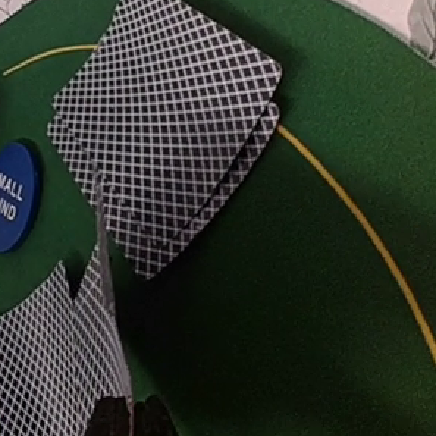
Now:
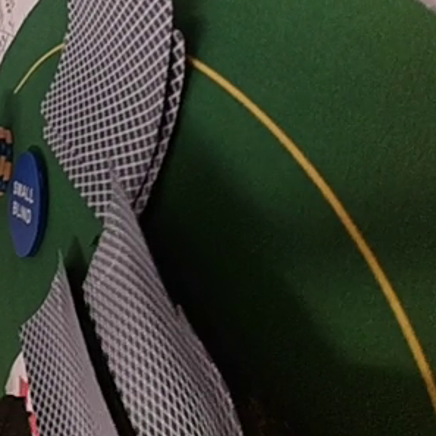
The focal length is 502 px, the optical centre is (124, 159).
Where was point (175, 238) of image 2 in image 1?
[220, 284]
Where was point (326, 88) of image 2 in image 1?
[417, 193]
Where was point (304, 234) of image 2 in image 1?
[371, 310]
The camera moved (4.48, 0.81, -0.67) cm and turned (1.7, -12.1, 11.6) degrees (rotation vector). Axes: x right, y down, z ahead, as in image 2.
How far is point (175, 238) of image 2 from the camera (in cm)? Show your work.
Match in image 1: (220, 284)
Lens distortion: small
With the camera's turn undone = (220, 284) rotated by (-1.7, 12.1, -11.6) degrees = (364, 275)
Shift in x = 364 - 175 = 189 px
Pixels from centre = 364 - 124 = 240 px
Depth = (focal length * move right - pixels from centre * move ahead) / shift = (502 * 4.48 - 240 * (-0.67)) / 189 = (2248.96 - (-160.8)) / 189 = 2409.76 / 189 = 12.8 cm
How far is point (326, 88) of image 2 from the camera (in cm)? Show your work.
Match in image 1: (417, 193)
Lens distortion: too large to triangulate
Estimated depth ~ 8.6 cm
